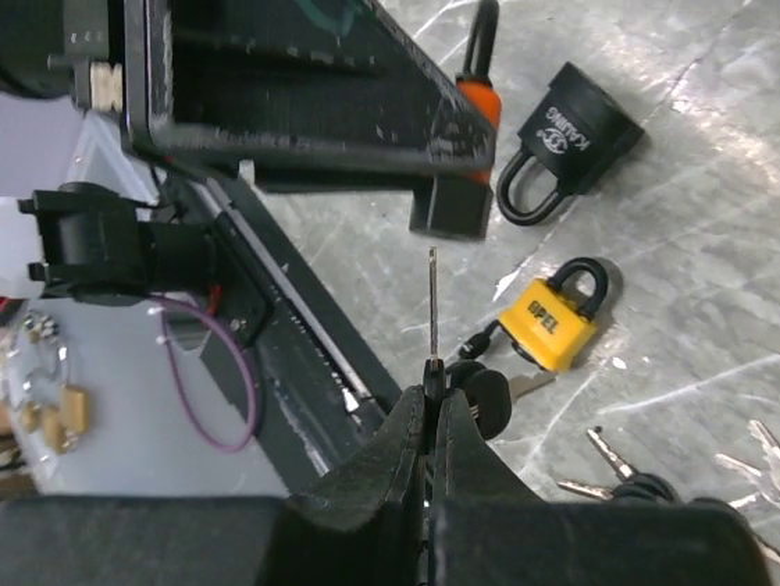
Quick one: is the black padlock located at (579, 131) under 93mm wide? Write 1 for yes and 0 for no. 1
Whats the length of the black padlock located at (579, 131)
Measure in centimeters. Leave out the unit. 8.7
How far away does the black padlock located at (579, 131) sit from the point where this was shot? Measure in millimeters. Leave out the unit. 292
